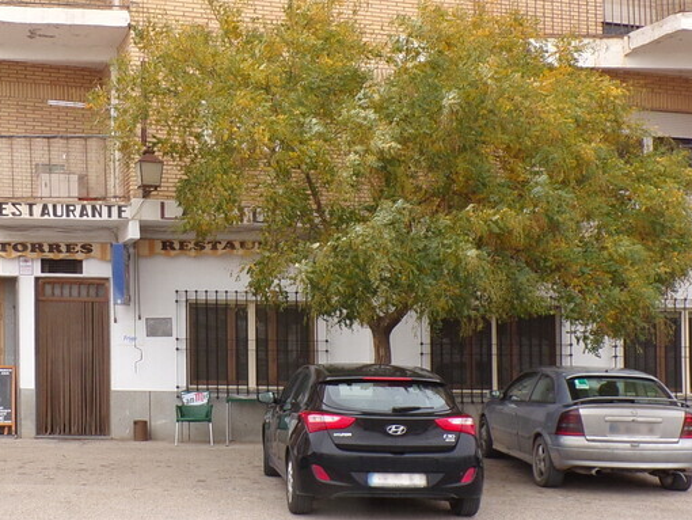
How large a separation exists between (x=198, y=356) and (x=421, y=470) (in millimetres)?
7457

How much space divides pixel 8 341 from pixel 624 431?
953cm

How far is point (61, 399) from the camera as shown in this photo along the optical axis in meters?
17.9

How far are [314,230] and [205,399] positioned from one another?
431 centimetres

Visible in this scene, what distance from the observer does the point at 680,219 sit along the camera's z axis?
14502 millimetres

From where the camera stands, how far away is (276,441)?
1302cm

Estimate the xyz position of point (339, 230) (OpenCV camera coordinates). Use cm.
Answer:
(-8, -33, 1317)

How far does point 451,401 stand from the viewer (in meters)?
11.4

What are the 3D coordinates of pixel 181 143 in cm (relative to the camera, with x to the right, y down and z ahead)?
(-193, -137, 1396)

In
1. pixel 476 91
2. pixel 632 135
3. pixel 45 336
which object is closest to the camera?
pixel 476 91

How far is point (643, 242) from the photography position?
1475cm

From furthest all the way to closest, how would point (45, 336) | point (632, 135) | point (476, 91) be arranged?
point (45, 336), point (632, 135), point (476, 91)

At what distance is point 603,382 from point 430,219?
2.81 metres

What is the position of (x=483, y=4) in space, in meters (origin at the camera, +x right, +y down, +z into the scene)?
(1.90, -3.56, 16.86)

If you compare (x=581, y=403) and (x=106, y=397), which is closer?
(x=581, y=403)

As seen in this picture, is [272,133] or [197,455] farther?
[197,455]

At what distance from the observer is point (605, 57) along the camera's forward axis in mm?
19517

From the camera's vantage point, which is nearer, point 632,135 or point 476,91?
point 476,91

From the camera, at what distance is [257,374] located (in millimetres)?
18111

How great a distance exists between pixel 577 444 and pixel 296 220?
12.8ft

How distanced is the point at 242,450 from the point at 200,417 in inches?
32.1

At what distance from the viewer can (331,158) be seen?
496 inches

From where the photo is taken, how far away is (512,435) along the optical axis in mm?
14849
